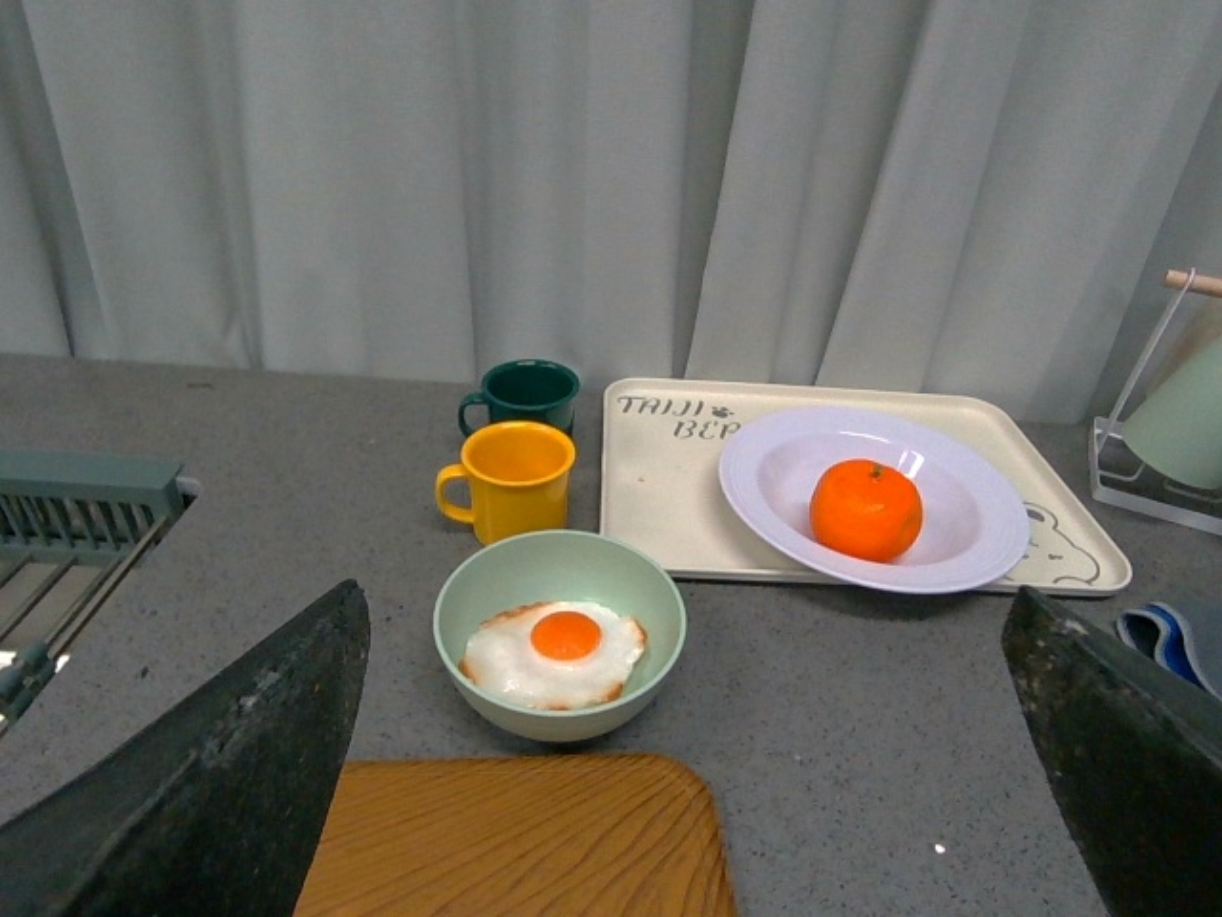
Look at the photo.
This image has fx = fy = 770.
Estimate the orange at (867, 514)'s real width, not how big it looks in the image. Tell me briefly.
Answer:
Maybe 0.073 meters.
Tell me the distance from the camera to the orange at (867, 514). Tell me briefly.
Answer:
Estimated at 0.508 meters.
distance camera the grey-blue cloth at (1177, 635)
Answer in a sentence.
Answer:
I'd estimate 0.468 meters.
